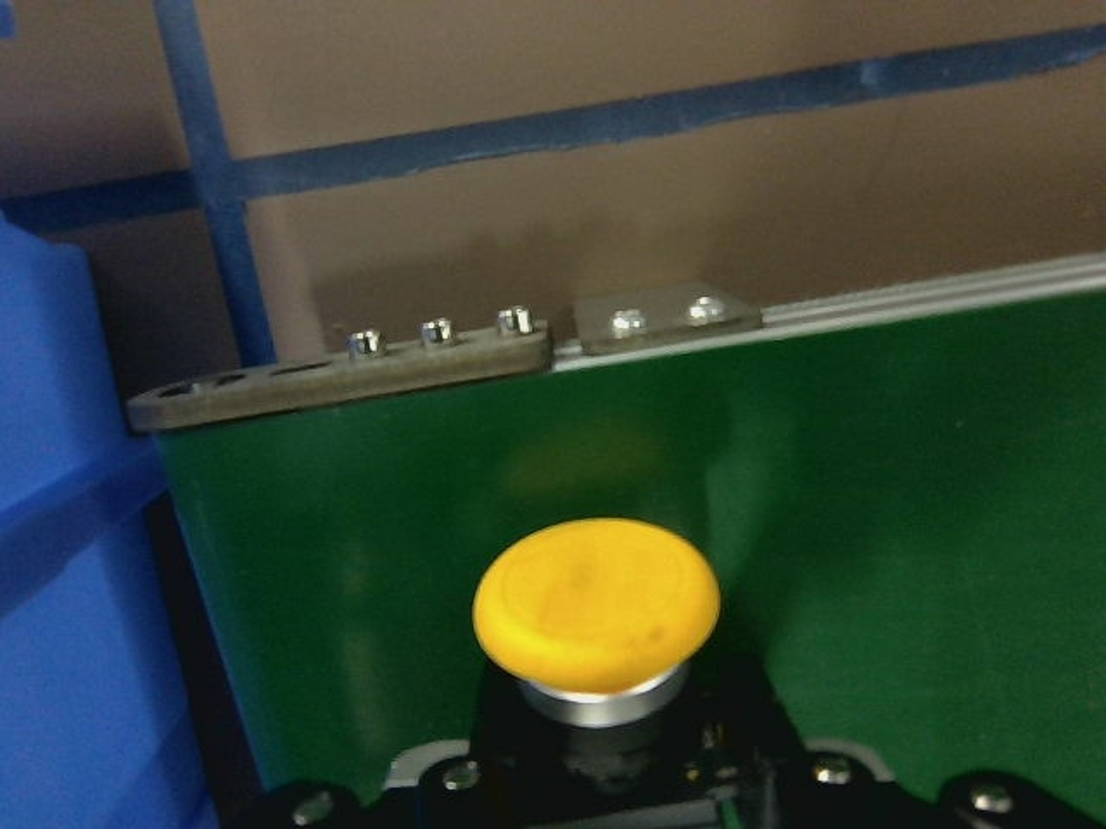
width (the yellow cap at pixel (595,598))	4.3 centimeters
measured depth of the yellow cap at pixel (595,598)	13.8 centimeters
